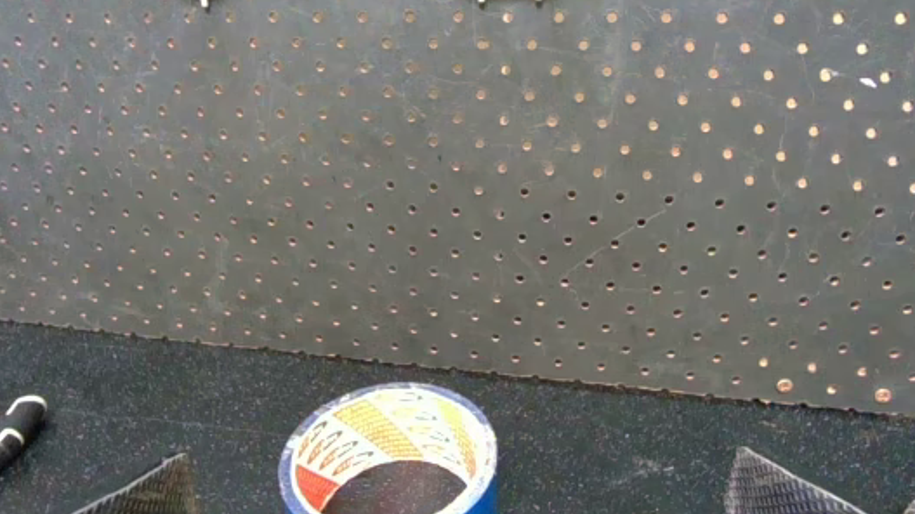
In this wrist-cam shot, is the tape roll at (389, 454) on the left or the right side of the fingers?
left
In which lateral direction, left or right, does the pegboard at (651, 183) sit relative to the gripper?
right
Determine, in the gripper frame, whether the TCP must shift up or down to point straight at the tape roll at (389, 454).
down
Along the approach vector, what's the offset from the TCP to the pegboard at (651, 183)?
8.5 inches
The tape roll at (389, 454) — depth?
11.6 inches
